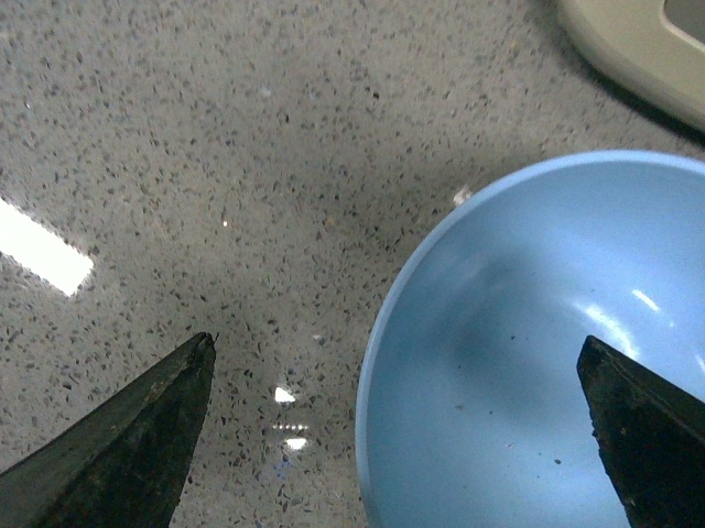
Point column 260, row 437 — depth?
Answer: Roughly 14.8 centimetres.
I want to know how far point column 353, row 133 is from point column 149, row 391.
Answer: ~11.7 centimetres
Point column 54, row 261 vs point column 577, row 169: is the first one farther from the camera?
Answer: yes
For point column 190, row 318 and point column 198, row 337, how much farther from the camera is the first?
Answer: Around 5.7 centimetres, I think.
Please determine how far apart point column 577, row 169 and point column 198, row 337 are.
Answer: About 9.5 centimetres, straight-line.
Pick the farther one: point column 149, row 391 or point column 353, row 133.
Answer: It would be point column 353, row 133.
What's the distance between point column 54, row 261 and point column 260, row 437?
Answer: That's roughly 9.5 centimetres.
